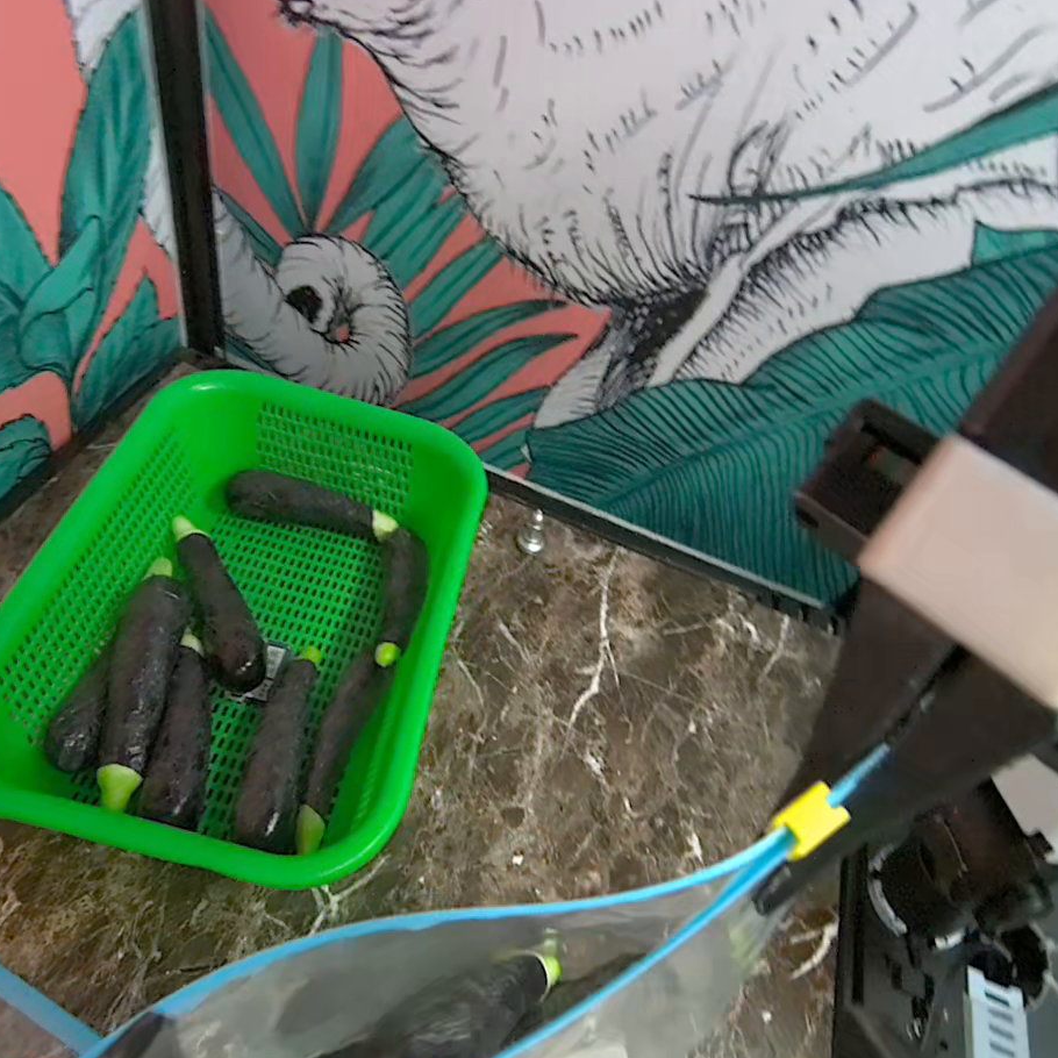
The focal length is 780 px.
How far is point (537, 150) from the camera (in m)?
0.626
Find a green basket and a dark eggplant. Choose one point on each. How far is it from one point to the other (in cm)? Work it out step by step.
Green basket: at (219, 424), depth ≈ 65.3 cm
Dark eggplant: at (227, 619), depth ≈ 56.5 cm
Offset in the image plane ≈ 15.5 cm
Depth offset = 65.3 − 56.5 = 8.8 cm
Distance = √(offset in the image plane² + depth offset²) = √(15.5² + 8.8²) = 17.8 cm
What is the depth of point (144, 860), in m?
0.495
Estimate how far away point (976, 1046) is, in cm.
51.8
